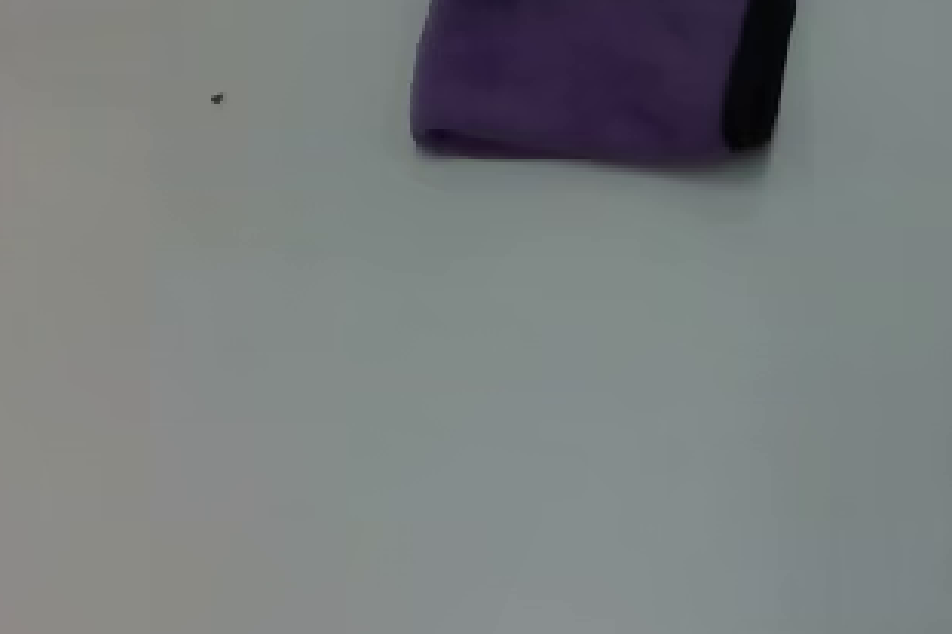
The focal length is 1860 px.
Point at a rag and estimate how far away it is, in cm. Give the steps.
Pixel: (592, 47)
Opposite edges: (427, 16), (794, 16)
Size in the image = 794 - 427 = 367 px
True size: about 11.5 cm
Depth = focal length * true size / size in the image = 1860 * 11.5 / 367 = 58.3 cm
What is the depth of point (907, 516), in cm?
50.1
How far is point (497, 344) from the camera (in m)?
0.535
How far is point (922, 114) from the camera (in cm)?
56.8
